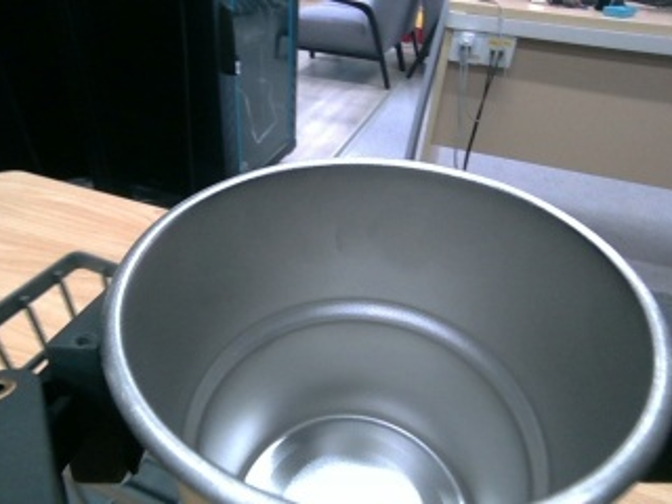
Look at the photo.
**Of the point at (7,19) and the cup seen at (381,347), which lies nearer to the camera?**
It's the cup seen at (381,347).

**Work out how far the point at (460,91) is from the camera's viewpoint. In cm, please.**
Somewhere near 137.5 centimetres.

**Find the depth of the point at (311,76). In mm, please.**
Somewhere near 3121 millimetres.

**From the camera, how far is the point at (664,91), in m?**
About 1.248 metres from the camera.

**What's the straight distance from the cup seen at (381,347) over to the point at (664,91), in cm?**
Looks like 149.1 centimetres.

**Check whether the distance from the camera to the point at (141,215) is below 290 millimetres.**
No

